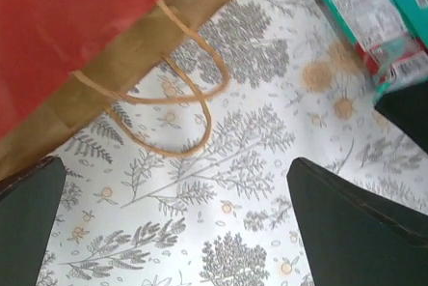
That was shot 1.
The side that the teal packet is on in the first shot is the right.
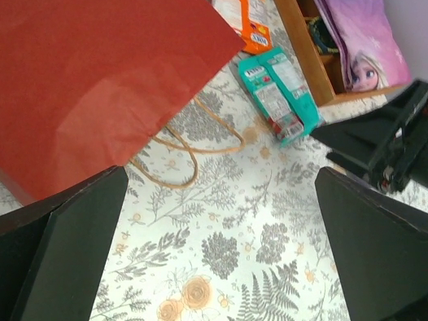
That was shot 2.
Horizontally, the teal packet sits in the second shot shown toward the right.
